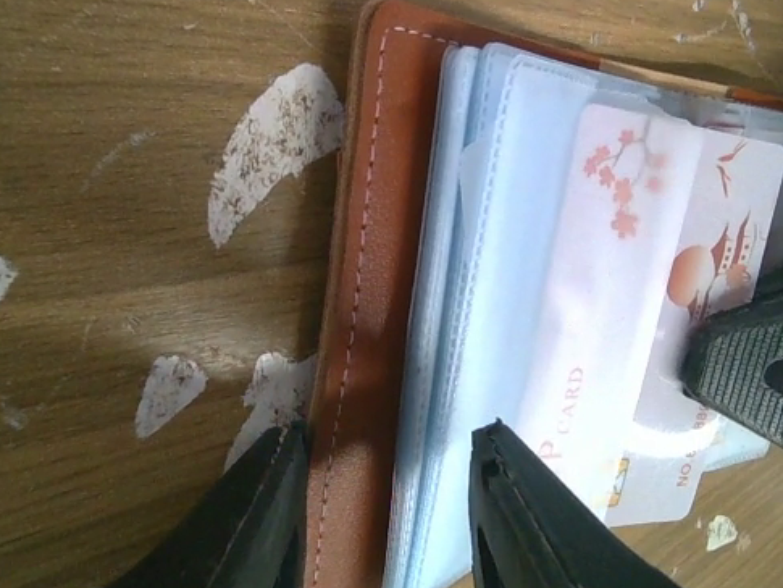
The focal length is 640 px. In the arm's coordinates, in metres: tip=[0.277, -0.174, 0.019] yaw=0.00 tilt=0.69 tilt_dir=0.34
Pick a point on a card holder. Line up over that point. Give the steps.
Card holder: at (372, 167)
Spot straight below the gripper: (367, 449)
Error right in the picture: about 0.001 m
Error up in the picture: about 0.045 m
Picture right, in the arm's axes = (cos(yaw), sin(yaw)) = (cos(0.00), sin(0.00)) = (1.000, 0.000)
Picture up, in the arm's axes = (-sin(yaw), cos(yaw)) = (0.000, 1.000)
Move = error right * picture right + error up * picture up = 0.001 * (1.000, 0.000) + 0.045 * (0.000, 1.000) = (0.001, 0.045) m
New position = tip + move = (0.277, -0.174) + (0.001, 0.045) = (0.278, -0.129) m
Distance to move = sqrt(0.001^2 + 0.045^2) = 0.045 m
Lined up already (within 0.02 m)? 0.045 >= 0.02, so no
